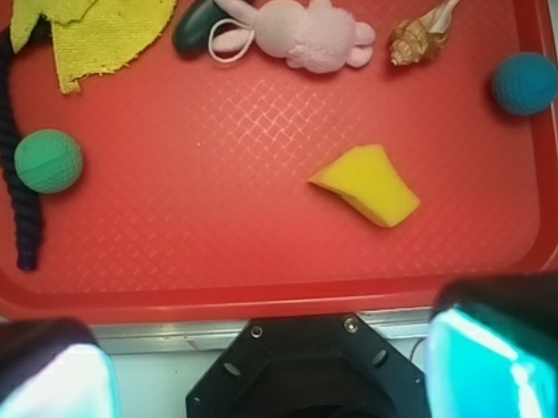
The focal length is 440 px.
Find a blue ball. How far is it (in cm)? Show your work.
Location: (528, 82)
Endpoints: (525, 52), (525, 115)
Size in the image = 115 - 52 = 63 px
Real size ≈ 4.0 cm
Distance from the camera = focal length × real size / size in the image = 440 × 4.0 / 63 = 27.9 cm
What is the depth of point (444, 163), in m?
0.289
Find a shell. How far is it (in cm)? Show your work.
Location: (422, 35)
Endpoints: (420, 18), (437, 50)
Size in the image = √((437 - 420)² + (50 - 18)²) = 36 px
Real size ≈ 2.3 cm
Distance from the camera = focal length × real size / size in the image = 440 × 2.3 / 36 = 28.1 cm
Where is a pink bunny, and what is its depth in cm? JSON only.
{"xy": [310, 32], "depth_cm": 26.3}
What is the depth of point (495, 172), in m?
0.290
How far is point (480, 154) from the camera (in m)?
0.291
